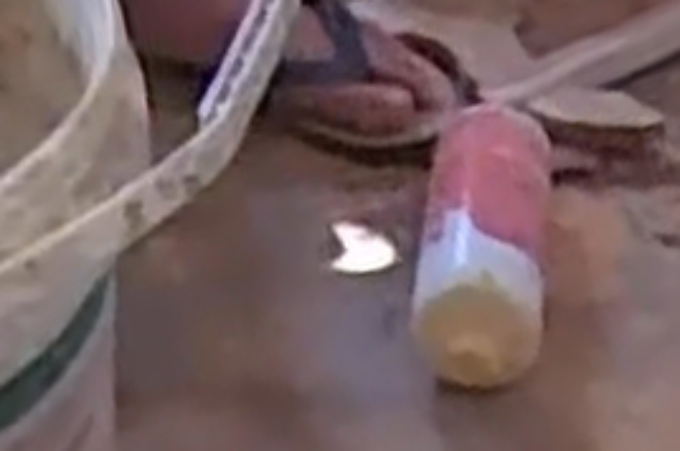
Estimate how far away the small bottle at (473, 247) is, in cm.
108.3
